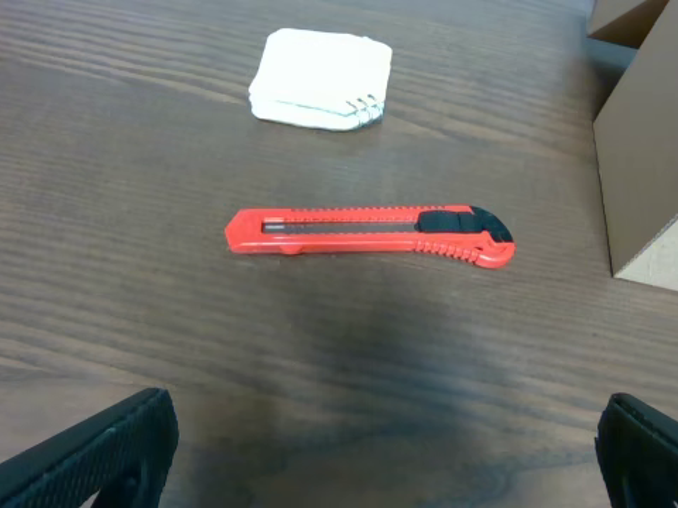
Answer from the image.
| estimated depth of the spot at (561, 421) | 8 inches |
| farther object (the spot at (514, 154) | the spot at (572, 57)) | the spot at (572, 57) |
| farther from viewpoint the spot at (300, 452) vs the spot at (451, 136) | the spot at (451, 136) |
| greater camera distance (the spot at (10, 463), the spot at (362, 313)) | the spot at (362, 313) |
